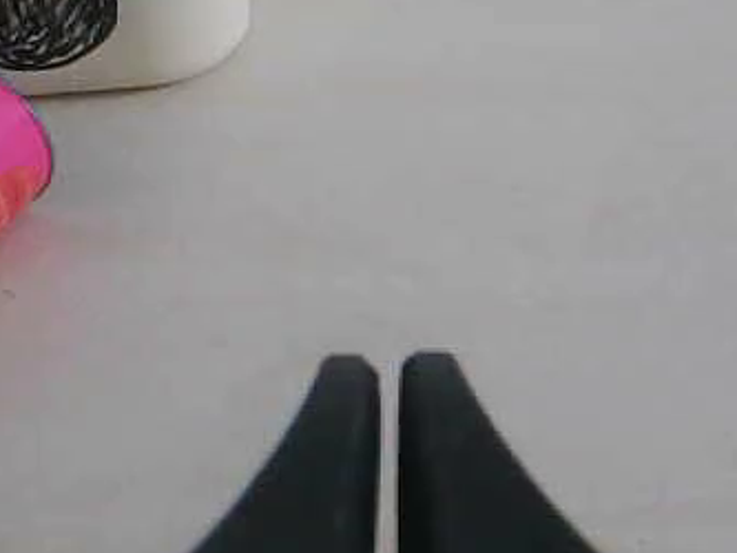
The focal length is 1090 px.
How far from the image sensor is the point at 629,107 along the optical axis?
44.9 cm

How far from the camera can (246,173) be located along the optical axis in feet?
1.40

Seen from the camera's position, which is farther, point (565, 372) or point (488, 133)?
point (488, 133)

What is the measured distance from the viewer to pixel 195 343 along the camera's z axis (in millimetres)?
361

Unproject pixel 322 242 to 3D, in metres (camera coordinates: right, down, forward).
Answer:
(-0.017, -0.012, 0.395)

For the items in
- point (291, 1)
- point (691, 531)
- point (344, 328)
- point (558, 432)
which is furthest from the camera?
point (291, 1)

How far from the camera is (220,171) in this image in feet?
1.40

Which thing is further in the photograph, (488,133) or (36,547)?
(488,133)

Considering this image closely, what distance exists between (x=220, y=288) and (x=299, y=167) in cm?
7.1

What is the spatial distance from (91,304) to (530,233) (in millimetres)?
155

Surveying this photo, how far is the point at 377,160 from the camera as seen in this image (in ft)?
1.41

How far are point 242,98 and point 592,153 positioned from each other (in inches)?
5.90

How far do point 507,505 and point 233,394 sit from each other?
264mm

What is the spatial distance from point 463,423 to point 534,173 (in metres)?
0.33

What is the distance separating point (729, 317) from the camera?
1.184ft

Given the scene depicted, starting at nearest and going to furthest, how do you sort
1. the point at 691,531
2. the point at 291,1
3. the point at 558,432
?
the point at 691,531 → the point at 558,432 → the point at 291,1

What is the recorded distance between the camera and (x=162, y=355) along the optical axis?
35.9 cm

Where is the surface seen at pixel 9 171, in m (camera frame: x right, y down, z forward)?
(-0.121, -0.036, 0.372)

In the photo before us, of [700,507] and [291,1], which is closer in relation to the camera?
[700,507]

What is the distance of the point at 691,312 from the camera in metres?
0.36

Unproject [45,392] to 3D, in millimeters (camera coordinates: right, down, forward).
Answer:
(-100, 35, 349)

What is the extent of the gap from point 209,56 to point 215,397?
7.20 inches

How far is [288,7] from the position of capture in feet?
1.70
